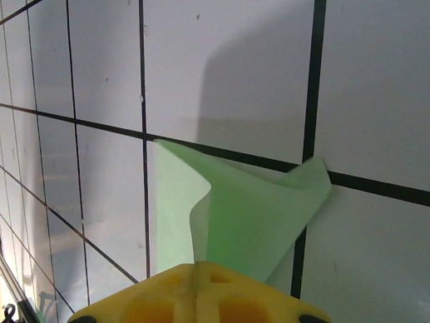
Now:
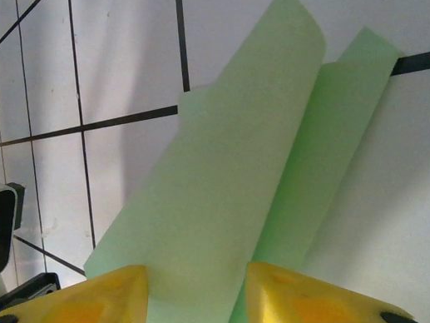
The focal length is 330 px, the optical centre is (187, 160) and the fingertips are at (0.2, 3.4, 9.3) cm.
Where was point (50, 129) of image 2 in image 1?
[100, 120]
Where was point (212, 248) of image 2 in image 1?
out of view
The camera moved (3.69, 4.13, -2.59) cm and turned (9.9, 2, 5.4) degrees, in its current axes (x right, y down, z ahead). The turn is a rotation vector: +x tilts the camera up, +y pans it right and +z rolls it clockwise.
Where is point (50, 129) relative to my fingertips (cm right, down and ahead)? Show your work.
Same point in image 1: (100, 120)
Lens distortion: small
With the camera's turn undone = (100, 120) rotated by (-9.9, -2, -5.4) degrees = (87, 186)
Parallax in y = 186 - 129 = 57 px
Pixels from centre = 186 - 160 = 26 px
Depth = (focal length * move down - pixels from centre * move ahead) / parallax = (330 * 4.13 - 26 * (-2.59)) / 57 = (1362.9 - (-67.34)) / 57 = 1430.24 / 57 = 25.1 cm
Right of the camera = (x - centre x) * depth / focal length = (50 - 187) * 25.1 / 330 = -10.4 cm
Down from the camera = (y - centre y) * depth / focal length = (129 - 160) * 25.1 / 330 = -2.4 cm
From the fingertips = (right, down, depth) - fingertips = (-10.4, -2.4, 25.1) - (0.2, 3.4, 9.3) = (-10.6, -5.8, 15.8) cm
Is that point where the fingertips would close? no
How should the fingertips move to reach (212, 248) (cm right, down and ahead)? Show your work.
Same point in image 1: out of view, so can't triangulate
Depth ~ 8.9 cm
Right of the camera = (x - centre x) * depth / focal length = (212 - 187) * 8.9 / 330 = 0.7 cm
Down from the camera = (y - centre y) * depth / focal length = (248 - 160) * 8.9 / 330 = 2.4 cm
From the fingertips = (right, down, depth) - fingertips = (0.7, 2.4, 8.9) - (0.2, 3.4, 9.3) = (0.5, -1.0, -0.4) cm
Is that point where the fingertips would close? maybe
